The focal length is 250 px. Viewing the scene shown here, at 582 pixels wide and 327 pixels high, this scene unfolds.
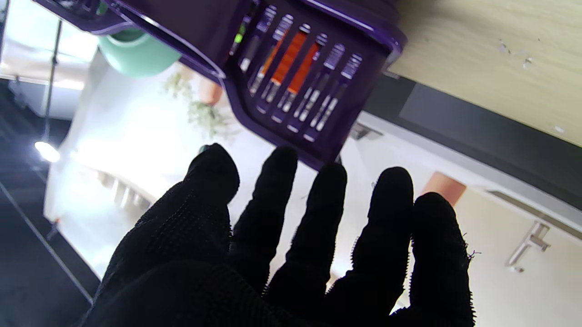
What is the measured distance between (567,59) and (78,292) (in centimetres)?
309.5

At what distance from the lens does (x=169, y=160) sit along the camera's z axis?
919 millimetres

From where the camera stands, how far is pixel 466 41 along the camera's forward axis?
11.48 inches

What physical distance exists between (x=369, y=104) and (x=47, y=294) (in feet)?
10.009

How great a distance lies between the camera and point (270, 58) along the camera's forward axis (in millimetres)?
267

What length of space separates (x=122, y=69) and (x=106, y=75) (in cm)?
87.0

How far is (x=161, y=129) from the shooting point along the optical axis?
91.1cm

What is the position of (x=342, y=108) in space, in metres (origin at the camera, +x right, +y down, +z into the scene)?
(0.062, -0.062, 0.260)

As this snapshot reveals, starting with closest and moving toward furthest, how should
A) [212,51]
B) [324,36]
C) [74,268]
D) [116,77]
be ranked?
[212,51], [324,36], [116,77], [74,268]

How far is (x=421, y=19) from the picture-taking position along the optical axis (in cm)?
29.6

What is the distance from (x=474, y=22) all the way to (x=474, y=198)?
0.405 metres

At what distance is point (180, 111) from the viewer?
34.72 inches

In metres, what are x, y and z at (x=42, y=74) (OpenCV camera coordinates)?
(-2.320, -0.912, 2.363)

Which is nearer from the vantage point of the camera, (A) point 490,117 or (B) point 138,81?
(A) point 490,117

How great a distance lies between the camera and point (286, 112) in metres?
0.268

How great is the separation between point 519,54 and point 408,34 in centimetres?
13.1

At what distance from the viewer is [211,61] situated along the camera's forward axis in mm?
219

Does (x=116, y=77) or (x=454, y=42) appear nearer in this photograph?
(x=454, y=42)

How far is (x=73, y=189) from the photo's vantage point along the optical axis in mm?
1074

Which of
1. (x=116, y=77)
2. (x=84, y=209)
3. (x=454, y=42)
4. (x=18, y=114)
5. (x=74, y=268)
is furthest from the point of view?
(x=18, y=114)

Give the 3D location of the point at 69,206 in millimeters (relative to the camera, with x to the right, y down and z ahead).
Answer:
(-948, 169, 1096)

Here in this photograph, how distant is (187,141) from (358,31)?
30.27 inches

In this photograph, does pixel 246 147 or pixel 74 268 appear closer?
pixel 246 147
